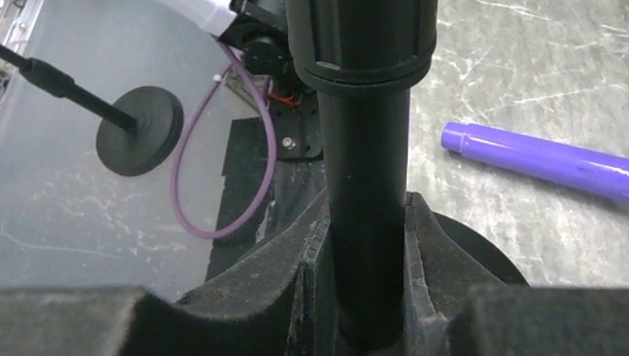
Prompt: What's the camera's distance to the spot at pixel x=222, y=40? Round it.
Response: 18 inches

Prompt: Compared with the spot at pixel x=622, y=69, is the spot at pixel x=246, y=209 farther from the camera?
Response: Yes

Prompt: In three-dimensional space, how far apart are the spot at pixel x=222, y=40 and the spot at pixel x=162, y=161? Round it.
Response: 8 inches

